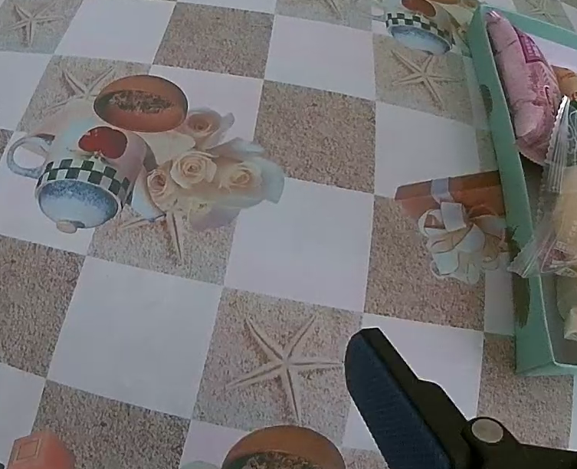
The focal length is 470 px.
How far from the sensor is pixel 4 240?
7.97 inches

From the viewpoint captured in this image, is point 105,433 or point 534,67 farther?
point 534,67

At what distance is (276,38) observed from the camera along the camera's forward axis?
10.87 inches

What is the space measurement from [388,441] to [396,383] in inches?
0.57

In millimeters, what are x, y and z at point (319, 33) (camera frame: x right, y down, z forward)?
(25, -127, 283)

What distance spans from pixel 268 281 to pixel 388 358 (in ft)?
0.383

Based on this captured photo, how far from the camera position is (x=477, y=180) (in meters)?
0.255

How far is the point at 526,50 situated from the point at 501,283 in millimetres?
137

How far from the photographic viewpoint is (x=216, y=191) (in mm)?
229

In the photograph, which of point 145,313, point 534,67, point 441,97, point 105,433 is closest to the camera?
point 105,433

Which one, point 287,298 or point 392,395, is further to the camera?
point 287,298

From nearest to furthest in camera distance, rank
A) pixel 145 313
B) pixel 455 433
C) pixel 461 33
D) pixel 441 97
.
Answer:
pixel 455 433
pixel 145 313
pixel 441 97
pixel 461 33

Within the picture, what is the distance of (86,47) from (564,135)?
0.902 feet

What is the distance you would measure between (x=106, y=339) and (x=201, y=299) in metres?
0.046

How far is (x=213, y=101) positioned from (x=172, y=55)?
44mm

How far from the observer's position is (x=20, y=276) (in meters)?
0.197

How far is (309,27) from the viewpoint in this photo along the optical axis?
0.284 meters

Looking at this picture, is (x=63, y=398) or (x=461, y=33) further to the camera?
(x=461, y=33)

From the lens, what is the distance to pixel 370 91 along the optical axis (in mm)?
269

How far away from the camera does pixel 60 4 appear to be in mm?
271

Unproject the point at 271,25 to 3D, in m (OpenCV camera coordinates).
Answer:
(-0.006, -0.132, 0.281)

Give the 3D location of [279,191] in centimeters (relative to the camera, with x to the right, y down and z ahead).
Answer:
(-0.4, -2.1, 23.4)

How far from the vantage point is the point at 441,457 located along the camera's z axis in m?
0.074
